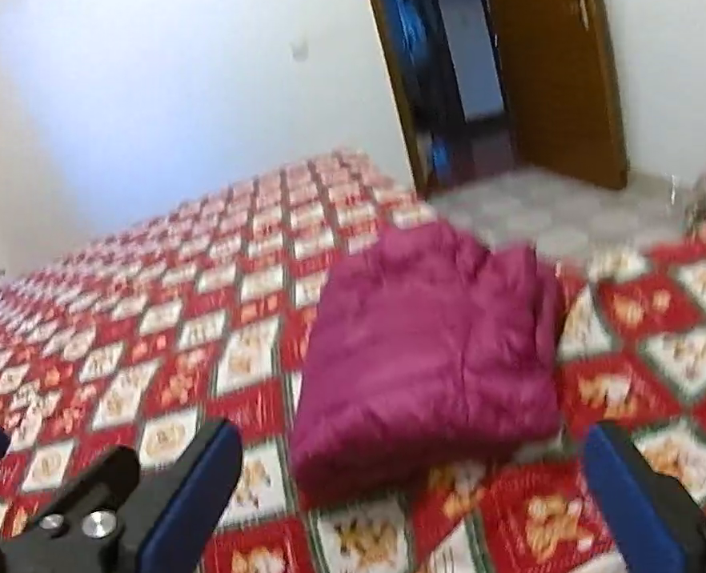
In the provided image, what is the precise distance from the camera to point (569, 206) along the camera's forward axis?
209.6 centimetres

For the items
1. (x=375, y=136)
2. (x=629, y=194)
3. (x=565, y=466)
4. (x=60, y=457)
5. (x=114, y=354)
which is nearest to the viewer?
(x=565, y=466)

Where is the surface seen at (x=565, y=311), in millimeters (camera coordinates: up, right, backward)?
(-23, 195, -426)

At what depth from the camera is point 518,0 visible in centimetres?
216.0

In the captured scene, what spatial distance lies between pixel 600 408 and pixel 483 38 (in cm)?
416.1

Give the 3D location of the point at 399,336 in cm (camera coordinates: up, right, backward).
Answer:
(-3.9, 3.5, -38.0)

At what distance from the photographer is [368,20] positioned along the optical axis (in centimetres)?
217.9

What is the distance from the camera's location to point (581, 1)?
1.739m

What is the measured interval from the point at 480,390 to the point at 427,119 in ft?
12.811

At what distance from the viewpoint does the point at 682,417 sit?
0.285 metres

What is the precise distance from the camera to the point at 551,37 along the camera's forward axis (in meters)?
2.069

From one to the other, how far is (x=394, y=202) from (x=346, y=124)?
1541mm

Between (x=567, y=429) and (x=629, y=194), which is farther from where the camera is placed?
(x=629, y=194)

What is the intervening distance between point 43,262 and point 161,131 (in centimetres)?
89.2

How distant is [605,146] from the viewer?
2042 mm

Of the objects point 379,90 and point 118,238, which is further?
point 379,90

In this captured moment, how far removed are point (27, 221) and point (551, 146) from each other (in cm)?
277.7

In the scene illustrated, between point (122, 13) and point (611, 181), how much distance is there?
2.457 metres

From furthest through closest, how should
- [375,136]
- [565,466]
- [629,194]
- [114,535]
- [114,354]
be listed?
[375,136], [629,194], [114,354], [565,466], [114,535]

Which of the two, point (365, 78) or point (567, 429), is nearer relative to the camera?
point (567, 429)

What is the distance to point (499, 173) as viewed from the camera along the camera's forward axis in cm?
279.6

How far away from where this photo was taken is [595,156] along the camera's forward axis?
7.030ft

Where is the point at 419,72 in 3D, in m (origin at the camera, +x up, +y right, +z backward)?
(1.749, 0.506, -3.755)
